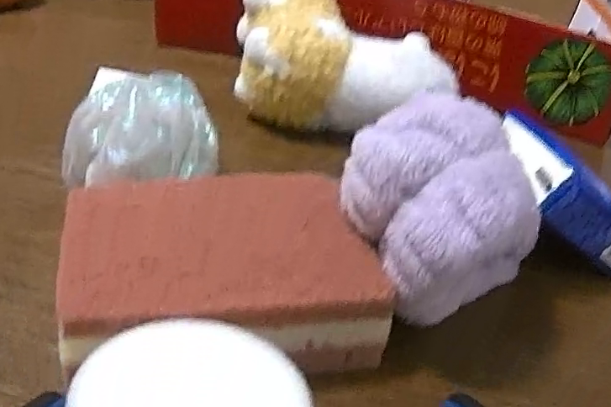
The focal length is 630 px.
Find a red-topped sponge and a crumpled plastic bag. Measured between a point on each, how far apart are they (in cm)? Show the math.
Red-topped sponge: at (216, 256), depth: about 18.5 cm
Crumpled plastic bag: at (140, 139), depth: about 22.6 cm
Difference in the image plane: about 5.3 cm
Depth difference = 22.6 - 18.5 = 4.1 cm
Straight-line distance = sqrt(difference in the image plane^2 + depth difference^2) = sqrt(5.3^2 + 4.1^2) = 6.7 cm
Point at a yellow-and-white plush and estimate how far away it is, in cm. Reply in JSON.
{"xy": [325, 63], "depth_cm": 29.5}
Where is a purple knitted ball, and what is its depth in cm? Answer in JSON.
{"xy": [439, 206], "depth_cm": 16.4}
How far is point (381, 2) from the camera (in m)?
0.36
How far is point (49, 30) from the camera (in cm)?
45.4
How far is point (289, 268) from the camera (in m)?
0.18
